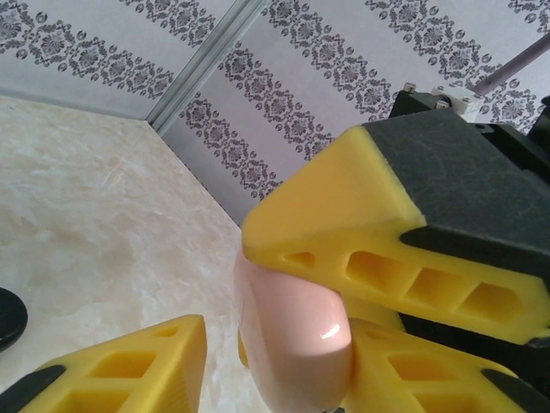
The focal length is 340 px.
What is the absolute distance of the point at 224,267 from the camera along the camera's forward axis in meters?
0.511

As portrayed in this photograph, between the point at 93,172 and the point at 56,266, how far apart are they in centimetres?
17.3

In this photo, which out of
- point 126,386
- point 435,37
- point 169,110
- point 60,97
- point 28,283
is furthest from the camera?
point 169,110

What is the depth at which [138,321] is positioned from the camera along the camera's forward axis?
1.074 feet

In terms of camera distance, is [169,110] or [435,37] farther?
[169,110]

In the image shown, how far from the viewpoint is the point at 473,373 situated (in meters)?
0.064

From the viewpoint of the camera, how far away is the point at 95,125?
0.529 metres

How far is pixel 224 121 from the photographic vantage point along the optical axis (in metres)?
0.708

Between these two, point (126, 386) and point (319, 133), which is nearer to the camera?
point (126, 386)

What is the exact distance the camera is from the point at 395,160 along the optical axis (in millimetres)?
68

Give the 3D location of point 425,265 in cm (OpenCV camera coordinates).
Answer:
(2.9, 1.0, 6.2)

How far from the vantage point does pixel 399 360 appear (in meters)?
0.072

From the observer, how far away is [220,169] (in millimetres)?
723

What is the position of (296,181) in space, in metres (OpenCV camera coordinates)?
(0.007, -0.006, 0.080)

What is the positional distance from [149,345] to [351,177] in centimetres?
5.4

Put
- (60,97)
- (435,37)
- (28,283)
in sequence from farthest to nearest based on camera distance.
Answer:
1. (435,37)
2. (60,97)
3. (28,283)

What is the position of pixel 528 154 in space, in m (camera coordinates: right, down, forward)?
(0.070, -0.015, 0.090)

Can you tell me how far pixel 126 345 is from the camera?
69 millimetres

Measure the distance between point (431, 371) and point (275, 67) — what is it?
0.668 meters

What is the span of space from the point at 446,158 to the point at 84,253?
1.159ft

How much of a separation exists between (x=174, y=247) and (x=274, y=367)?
1.300ft

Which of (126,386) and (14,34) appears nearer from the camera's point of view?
(126,386)

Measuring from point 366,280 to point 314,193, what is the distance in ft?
0.071
